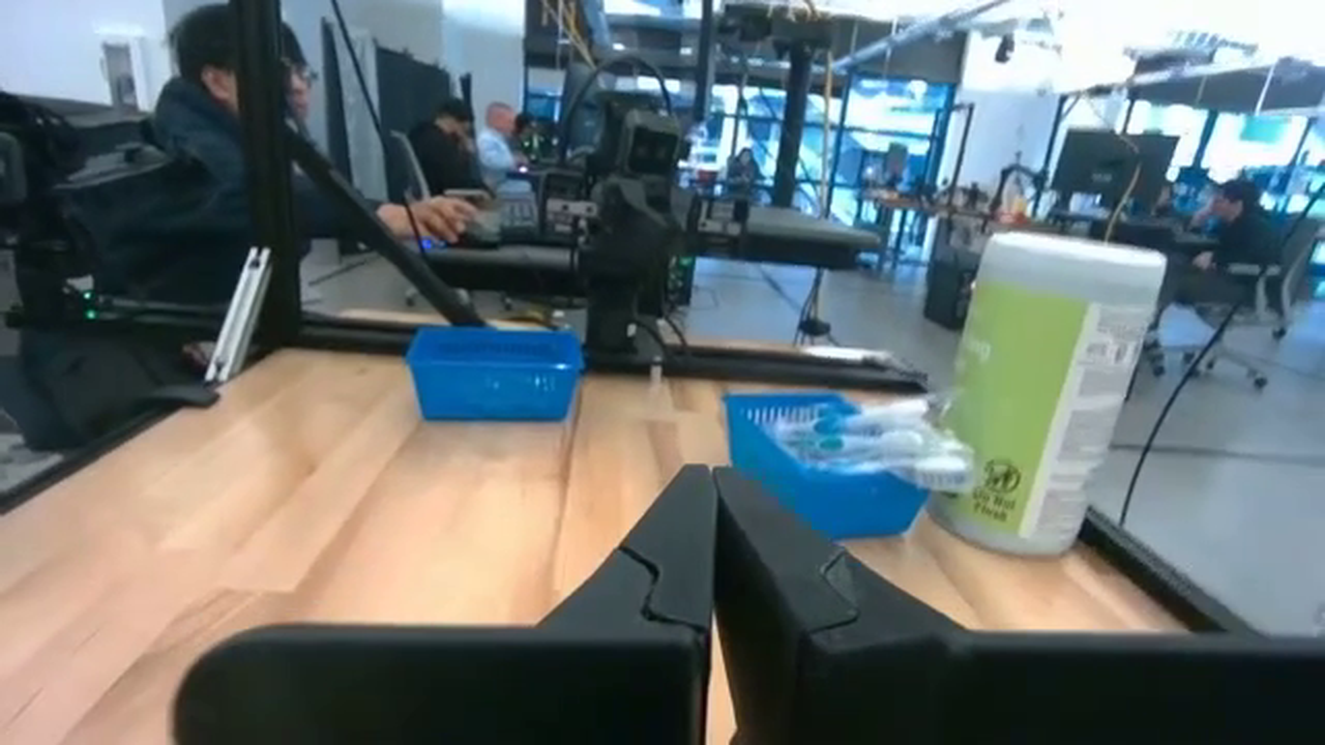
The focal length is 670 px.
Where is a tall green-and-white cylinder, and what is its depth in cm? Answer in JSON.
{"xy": [1065, 296], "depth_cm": 41.3}
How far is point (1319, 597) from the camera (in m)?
2.025
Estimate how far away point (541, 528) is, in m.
0.444
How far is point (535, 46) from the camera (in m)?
4.571
